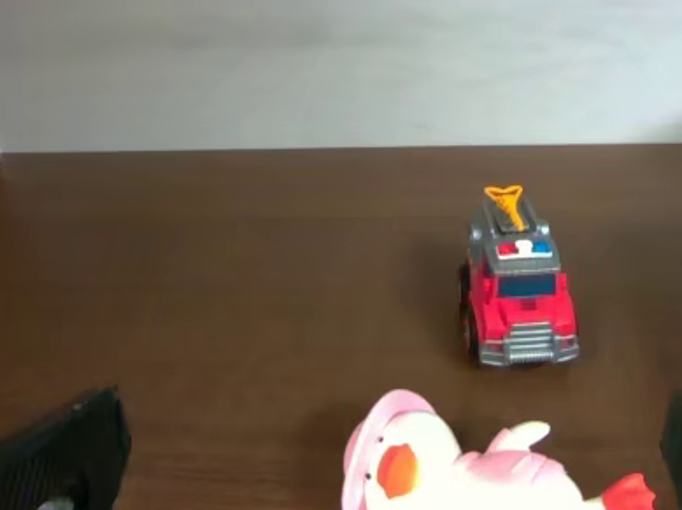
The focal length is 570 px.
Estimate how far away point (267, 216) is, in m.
0.515
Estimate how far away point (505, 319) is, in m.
0.319
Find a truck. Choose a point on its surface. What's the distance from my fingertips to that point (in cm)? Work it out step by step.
Where the fingertips would meet: at (394, 416), depth ≈ 9.5 cm
Truck: at (516, 304), depth ≈ 32.6 cm
Forward = object depth - fingertip depth = 32.6 - 9.5 = 23.1 cm
Right of the fingertips ≈ 6.7 cm
Down from the fingertips ≈ 1.7 cm
Total distance = √(forward² + right² + down²) = √(23.1² + 6.7² + 1.7²) = 24.1 cm
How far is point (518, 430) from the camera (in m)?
0.245
